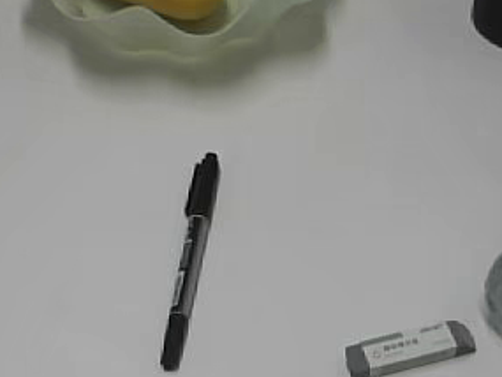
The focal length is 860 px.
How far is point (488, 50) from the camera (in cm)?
57.9
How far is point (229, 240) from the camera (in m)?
0.459
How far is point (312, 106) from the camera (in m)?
0.533
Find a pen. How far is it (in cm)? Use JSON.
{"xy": [205, 182], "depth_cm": 47.1}
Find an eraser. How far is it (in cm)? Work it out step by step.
Position in the image: (388, 354)
Opposite edges: (347, 364), (470, 334)
Apparent span = sqrt((470 - 347)^2 + (364 - 334)^2) = 127 px
Physical span ≈ 6.3 cm
Depth = focal length * physical span / apparent span = 860 * 6.3 / 127 = 42.7 cm
